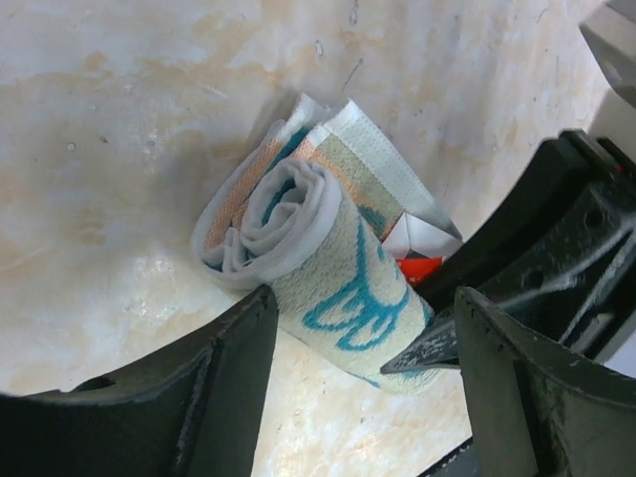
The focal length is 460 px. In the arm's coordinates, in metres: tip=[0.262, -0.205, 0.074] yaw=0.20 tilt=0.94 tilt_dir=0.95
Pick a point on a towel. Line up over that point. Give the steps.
Towel: at (287, 234)
Where the gripper would land: (343, 289)
Offset right in the image ≈ -0.016 m
Offset up in the image ≈ 0.021 m
Image right, in the arm's axes = (cos(yaw), sin(yaw)) = (cos(0.20), sin(0.20)) = (0.980, 0.199)
Image up, in the arm's axes = (-sin(yaw), cos(yaw)) = (-0.199, 0.980)
Move = offset right × image right + offset up × image up = -0.016 × (0.980, 0.199) + 0.021 × (-0.199, 0.980) = (-0.020, 0.017) m
Target = tip + move = (0.262, -0.205) + (-0.020, 0.017) = (0.242, -0.188) m
Length of the move = √((-0.020)² + 0.017²) = 0.026 m
Already lined up (within 0.02 m)? 0.026 ≥ 0.02, so no
